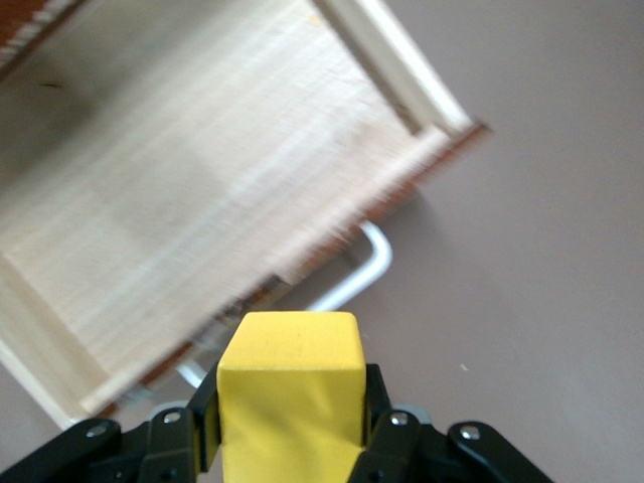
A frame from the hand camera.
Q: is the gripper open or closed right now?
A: it looks closed around the yellow block.
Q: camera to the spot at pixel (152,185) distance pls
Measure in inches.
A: 11.2 inches.
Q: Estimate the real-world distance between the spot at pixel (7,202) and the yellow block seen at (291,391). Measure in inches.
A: 11.4 inches.
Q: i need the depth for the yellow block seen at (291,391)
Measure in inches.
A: 5.1 inches.
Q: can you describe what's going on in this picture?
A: a wooden drawer with a pale, empty-looking interior and a curved white handle sits over a plain greyish-brown surface. in front of it, at the bottom of the photo, there's a yellow block between the black parts of a gripper. the drawer looks a bit blurry.
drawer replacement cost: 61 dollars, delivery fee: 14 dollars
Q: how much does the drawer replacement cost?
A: it costs 61 dollars.
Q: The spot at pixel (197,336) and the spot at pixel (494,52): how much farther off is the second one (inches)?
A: 5.5 inches.
